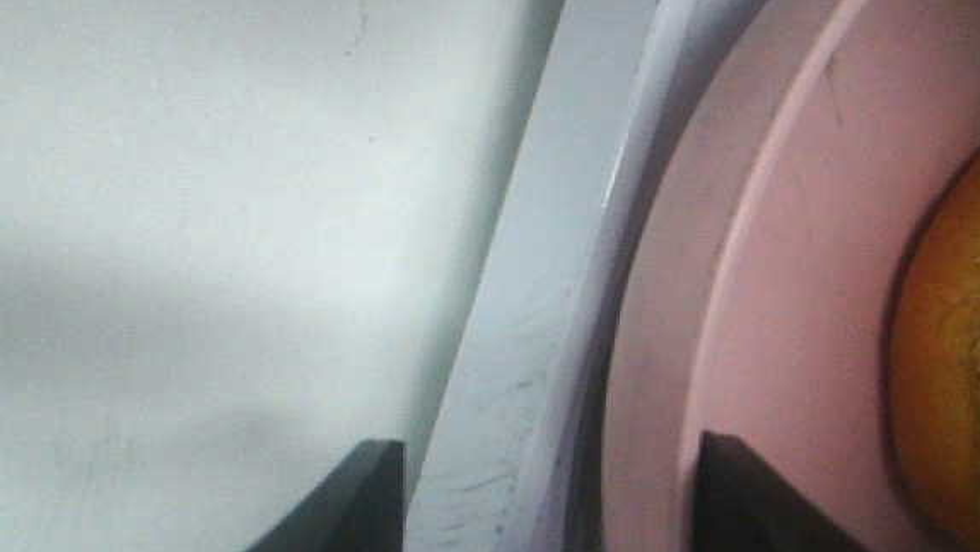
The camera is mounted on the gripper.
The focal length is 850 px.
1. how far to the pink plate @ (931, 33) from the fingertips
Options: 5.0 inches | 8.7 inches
5.0 inches
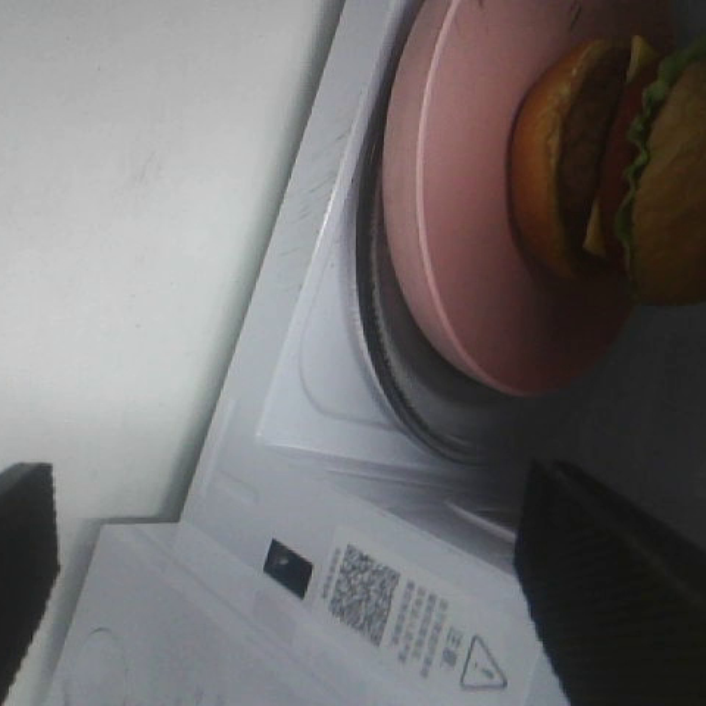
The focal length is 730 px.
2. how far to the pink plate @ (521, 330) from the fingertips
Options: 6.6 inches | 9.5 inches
9.5 inches
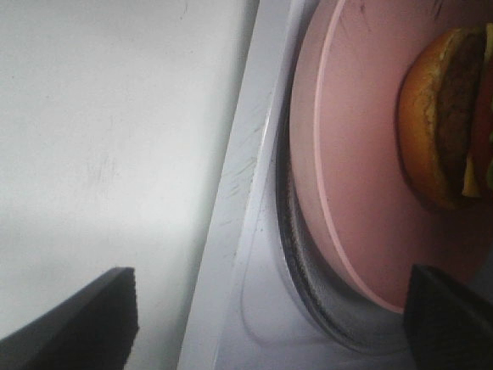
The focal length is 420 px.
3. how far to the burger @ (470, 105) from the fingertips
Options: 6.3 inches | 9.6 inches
6.3 inches
